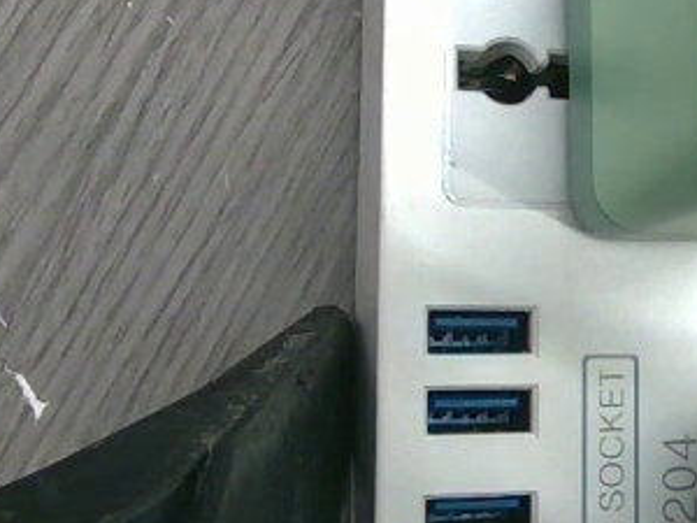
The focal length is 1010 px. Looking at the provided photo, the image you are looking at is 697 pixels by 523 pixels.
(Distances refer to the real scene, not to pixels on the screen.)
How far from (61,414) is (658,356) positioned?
0.088m

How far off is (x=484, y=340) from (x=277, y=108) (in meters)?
0.060

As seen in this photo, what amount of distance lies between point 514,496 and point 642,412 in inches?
0.71

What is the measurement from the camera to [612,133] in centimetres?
10.2

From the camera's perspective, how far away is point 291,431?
0.114 m

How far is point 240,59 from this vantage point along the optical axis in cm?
16.3

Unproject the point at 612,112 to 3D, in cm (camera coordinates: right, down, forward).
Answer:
(2.8, -1.6, 10.2)

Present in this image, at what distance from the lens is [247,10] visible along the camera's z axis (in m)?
0.164

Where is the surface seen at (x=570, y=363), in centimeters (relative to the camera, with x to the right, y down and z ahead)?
(2.6, 1.2, 11.8)

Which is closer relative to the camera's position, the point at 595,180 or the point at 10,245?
the point at 595,180

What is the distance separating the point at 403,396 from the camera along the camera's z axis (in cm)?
11.8

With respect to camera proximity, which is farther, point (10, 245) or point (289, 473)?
point (10, 245)

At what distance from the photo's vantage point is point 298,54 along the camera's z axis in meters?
0.163

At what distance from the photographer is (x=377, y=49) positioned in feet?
0.415

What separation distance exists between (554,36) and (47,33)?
0.084 m

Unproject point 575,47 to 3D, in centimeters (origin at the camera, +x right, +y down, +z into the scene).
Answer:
(2.7, -2.5, 11.6)

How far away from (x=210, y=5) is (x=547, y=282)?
0.077 meters

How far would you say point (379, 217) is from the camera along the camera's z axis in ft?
0.394

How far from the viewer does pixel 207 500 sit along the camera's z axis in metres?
0.090

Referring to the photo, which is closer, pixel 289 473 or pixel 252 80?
pixel 289 473

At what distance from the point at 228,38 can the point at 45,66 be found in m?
0.028
